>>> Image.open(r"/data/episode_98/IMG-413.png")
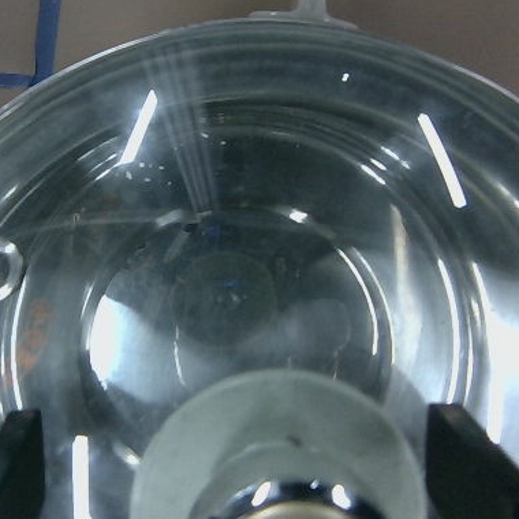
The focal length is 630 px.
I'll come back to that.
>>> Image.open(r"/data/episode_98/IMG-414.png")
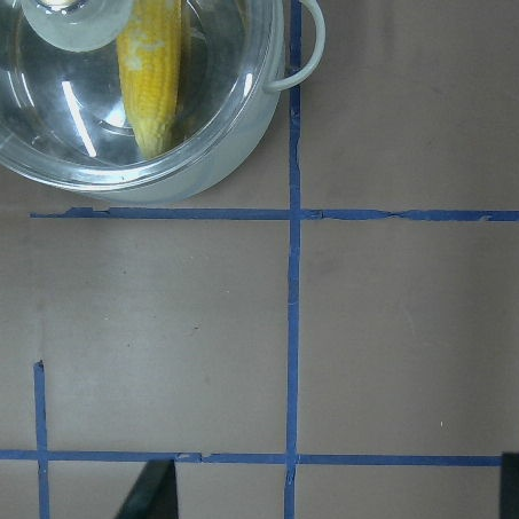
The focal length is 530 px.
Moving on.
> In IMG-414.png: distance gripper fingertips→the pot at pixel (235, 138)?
287 mm
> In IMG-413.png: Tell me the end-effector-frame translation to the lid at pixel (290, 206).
right: 33 mm / up: 42 mm / forward: 112 mm
